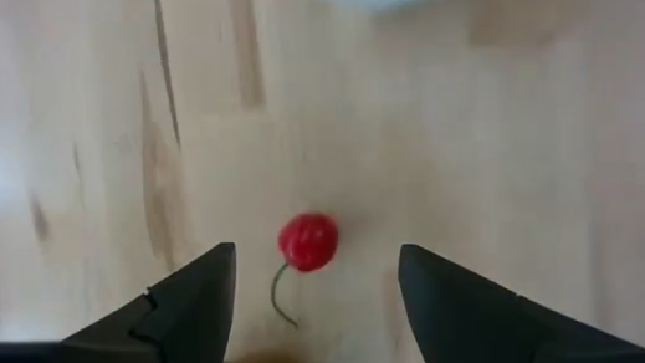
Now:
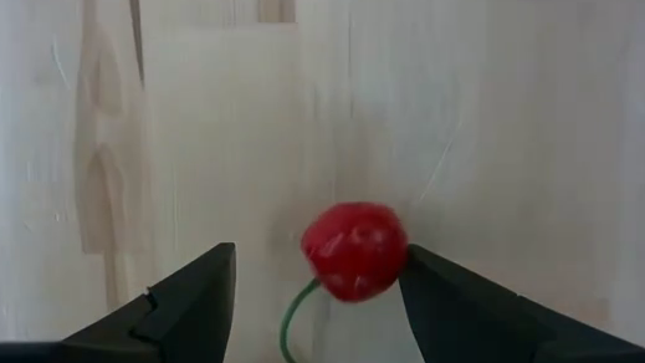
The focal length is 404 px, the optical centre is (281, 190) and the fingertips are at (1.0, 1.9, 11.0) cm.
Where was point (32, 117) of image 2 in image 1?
[119, 172]
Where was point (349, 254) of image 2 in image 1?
[304, 246]
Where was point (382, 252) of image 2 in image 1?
[323, 245]
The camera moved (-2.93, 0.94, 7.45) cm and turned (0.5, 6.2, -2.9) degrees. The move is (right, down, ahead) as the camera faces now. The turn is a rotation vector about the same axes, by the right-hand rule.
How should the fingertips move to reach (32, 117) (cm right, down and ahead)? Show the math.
Same point in image 1: (119, 172)
Lens distortion: small
Without the rotation = (119, 172) rotated by (-0.5, -6.2, 2.9) degrees = (67, 165)
Shift in y = 165 - 117 = 48 px
Pixels from centre = 165 - 190 = -25 px
Depth = (focal length * move down - pixels from centre * move ahead) / shift = (404 * 0.94 - (-25) * 7.45) / 48 = (379.76 - (-186.25)) / 48 = 566.01 / 48 = 11.8 cm
Right of the camera = (x - centre x) * depth / focal length = (32 - 281) * 11.8 / 404 = -7.3 cm
Down from the camera = (y - centre y) * depth / focal length = (117 - 190) * 11.8 / 404 = -2.1 cm
From the fingertips = (right, down, depth) - fingertips = (-7.3, -2.1, 11.8) - (1.0, 1.9, 11.0) = (-8.3, -4.0, 0.8) cm
Is that point where the fingertips would close? no
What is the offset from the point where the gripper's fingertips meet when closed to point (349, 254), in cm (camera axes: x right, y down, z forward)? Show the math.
Same point in image 1: (304, 246)
Lens distortion: small
Without the rotation = (304, 246) rotated by (-0.5, -6.2, 2.9) degrees = (257, 250)
Shift in x = 257 - 349 = -92 px
Pixels from centre = 257 - 281 = -24 px
Depth = (focal length * move right - pixels from centre * move ahead) / shift = (404 * (-2.93) - (-24) * 7.45) / (-92) = (-1183.72 - (-178.8)) / (-92) = -1004.92 / (-92) = 10.9 cm
Right of the camera = (x - centre x) * depth / focal length = (349 - 281) * 10.9 / 404 = 1.8 cm
Down from the camera = (y - centre y) * depth / focal length = (254 - 190) * 10.9 / 404 = 1.7 cm
From the fingertips = (right, down, depth) - fingertips = (1.8, 1.7, 10.9) - (1.0, 1.9, 11.0) = (0.8, -0.2, -0.1) cm
Is that point where the fingertips would close? yes
